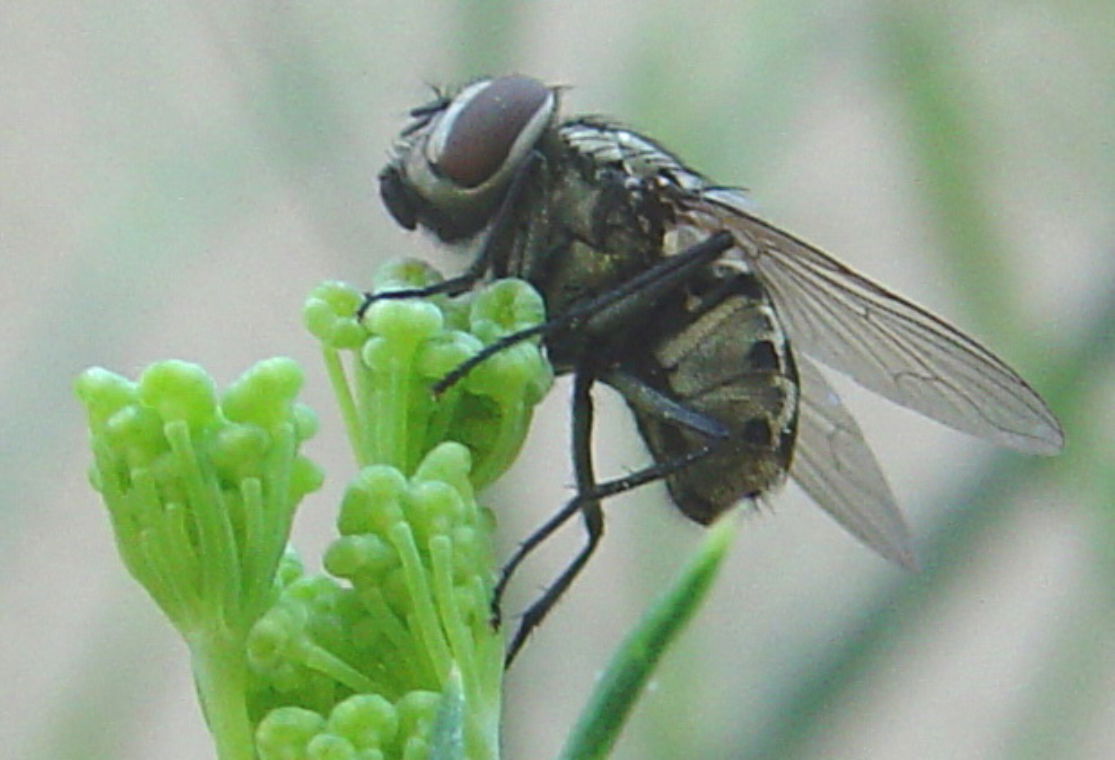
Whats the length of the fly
0.011 m

